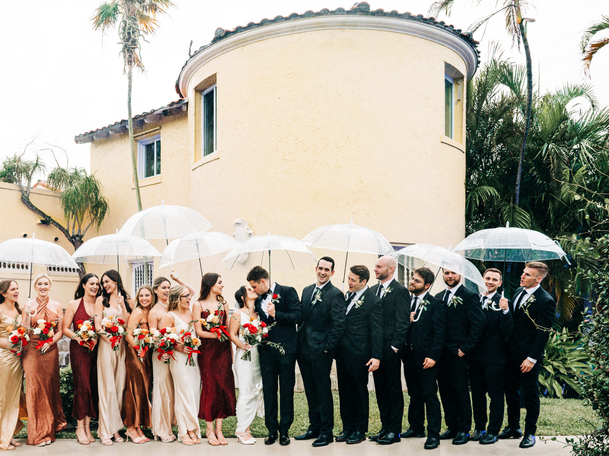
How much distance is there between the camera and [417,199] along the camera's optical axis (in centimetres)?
1228

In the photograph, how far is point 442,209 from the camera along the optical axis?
41.9 ft

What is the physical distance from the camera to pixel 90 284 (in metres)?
7.40

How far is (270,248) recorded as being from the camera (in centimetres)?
723

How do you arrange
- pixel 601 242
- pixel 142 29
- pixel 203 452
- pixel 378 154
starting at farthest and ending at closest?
1. pixel 142 29
2. pixel 378 154
3. pixel 203 452
4. pixel 601 242

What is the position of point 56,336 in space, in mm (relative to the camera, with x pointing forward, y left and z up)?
(7267, 3076, -1348)

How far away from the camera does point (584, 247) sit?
609cm

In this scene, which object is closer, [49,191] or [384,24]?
[384,24]

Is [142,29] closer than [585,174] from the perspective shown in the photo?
No

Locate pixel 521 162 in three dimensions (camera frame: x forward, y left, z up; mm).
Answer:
(13965, -4963, 1503)

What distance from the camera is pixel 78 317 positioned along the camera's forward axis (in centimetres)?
734

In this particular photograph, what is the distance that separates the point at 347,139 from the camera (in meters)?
11.9

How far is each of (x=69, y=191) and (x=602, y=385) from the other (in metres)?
15.1

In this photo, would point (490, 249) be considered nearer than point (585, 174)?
Yes

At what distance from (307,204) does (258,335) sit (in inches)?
200

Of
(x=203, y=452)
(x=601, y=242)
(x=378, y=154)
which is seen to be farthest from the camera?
(x=378, y=154)

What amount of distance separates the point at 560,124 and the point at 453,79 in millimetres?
2842

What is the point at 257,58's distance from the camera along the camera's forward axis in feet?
40.7

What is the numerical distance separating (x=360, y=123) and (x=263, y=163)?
2.12 metres

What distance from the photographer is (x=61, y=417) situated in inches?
293

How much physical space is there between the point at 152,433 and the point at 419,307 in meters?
3.74

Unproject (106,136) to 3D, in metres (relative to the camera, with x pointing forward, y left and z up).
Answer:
(18.20, 6.12, 2.83)

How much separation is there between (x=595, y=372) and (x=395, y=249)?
685cm
